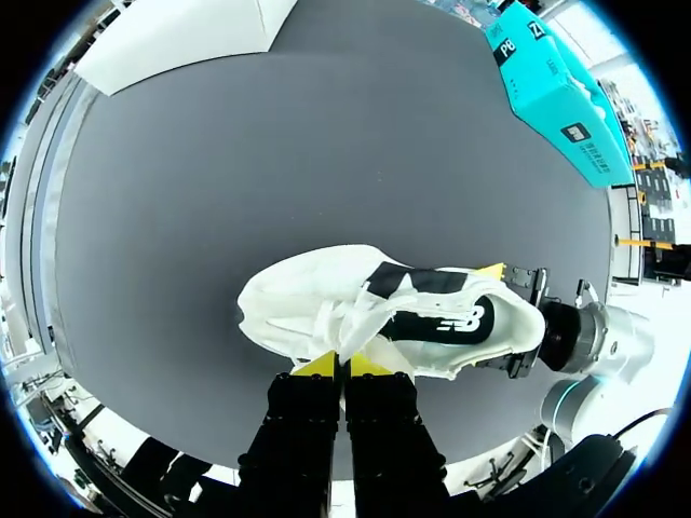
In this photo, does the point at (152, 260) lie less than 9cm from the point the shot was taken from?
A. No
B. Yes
A. No
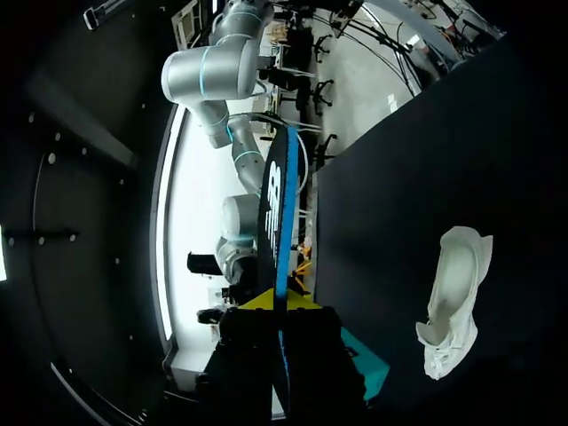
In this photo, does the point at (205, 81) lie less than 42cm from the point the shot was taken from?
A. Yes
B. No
A. Yes
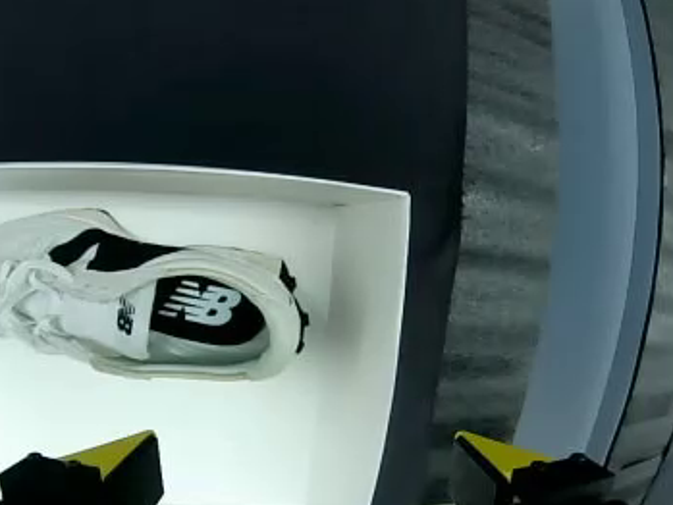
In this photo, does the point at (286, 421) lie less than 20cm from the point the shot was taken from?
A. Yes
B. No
B. No
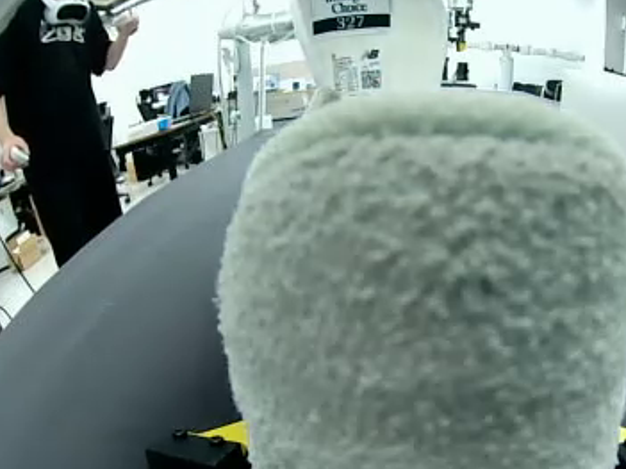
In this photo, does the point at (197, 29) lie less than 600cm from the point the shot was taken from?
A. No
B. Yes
B. Yes
